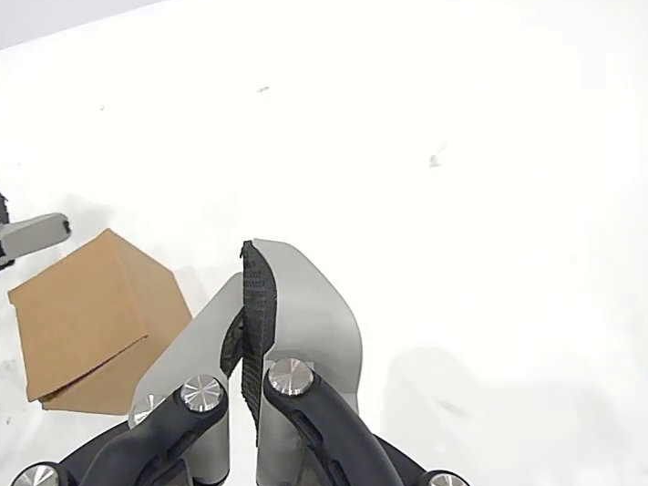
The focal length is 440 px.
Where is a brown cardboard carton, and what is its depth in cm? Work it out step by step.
Position in the image: (97, 317)
Endpoints: (35, 400), (138, 250)
Size in the image = √((138 - 35)² + (400 - 250)²) = 182 px
Actual size ≈ 11.0 cm
Depth = focal length × actual size / size in the image = 440 × 11.0 / 182 = 26.6 cm
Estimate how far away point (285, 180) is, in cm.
33.7
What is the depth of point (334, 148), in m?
0.330
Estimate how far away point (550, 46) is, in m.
0.290
